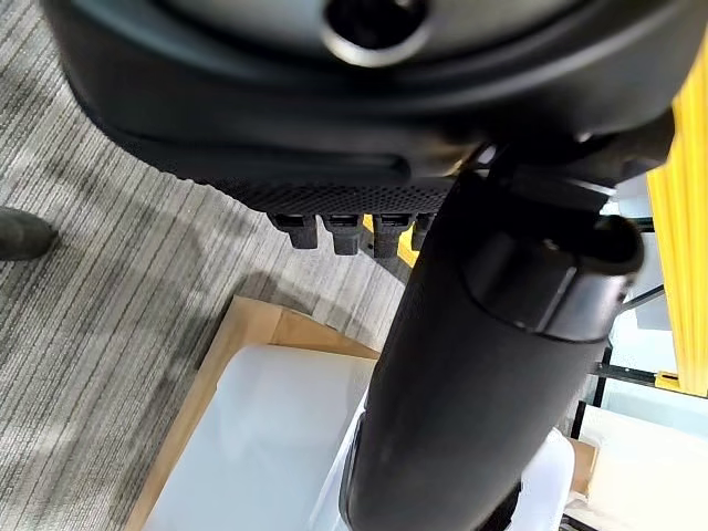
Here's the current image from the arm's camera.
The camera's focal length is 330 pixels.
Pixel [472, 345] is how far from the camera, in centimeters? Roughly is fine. 7 centimeters
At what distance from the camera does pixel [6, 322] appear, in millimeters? 409 millimeters
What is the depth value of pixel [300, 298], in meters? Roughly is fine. 0.69 meters
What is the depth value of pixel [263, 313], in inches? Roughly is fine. 21 inches
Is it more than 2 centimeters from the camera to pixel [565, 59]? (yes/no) yes
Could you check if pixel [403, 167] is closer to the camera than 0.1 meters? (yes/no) yes
